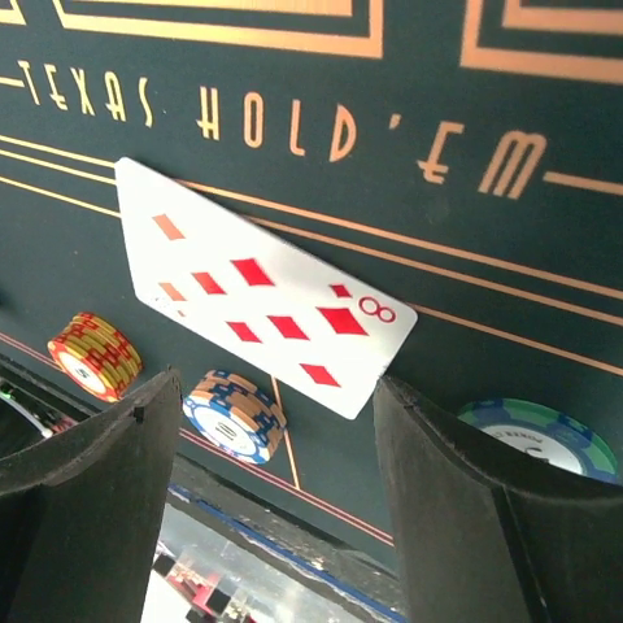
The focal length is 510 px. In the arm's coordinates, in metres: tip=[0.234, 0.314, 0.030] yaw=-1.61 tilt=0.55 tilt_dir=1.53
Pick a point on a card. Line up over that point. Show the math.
Card: pixel (308, 323)
Where the gripper would land: (301, 350)
Error right in the picture: about 0.001 m
Error up in the picture: about 0.014 m
Picture right, in the arm's axes = (cos(yaw), sin(yaw)) = (cos(-1.61), sin(-1.61)) = (-0.039, -0.999)
Picture up, in the arm's axes = (-sin(yaw), cos(yaw)) = (0.999, -0.039)
Move = error right * picture right + error up * picture up = 0.001 * (-0.039, -0.999) + 0.014 * (0.999, -0.039) = (0.014, -0.002) m
New position = tip + move = (0.234, 0.314) + (0.014, -0.002) = (0.248, 0.312) m
Length of the move = sqrt(0.014^2 + (-0.002)^2) = 0.014 m
Lined up already (within 0.02 m)? 0.014 < 0.02, so yes
